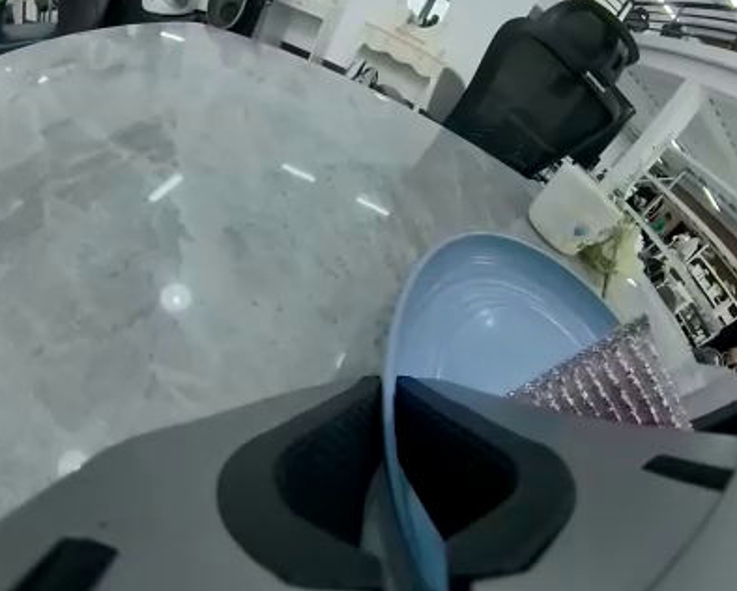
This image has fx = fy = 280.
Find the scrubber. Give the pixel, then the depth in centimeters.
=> 603,378, 8 centimetres
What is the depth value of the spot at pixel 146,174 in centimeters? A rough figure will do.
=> roughly 13 centimetres
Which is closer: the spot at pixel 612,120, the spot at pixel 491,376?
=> the spot at pixel 491,376
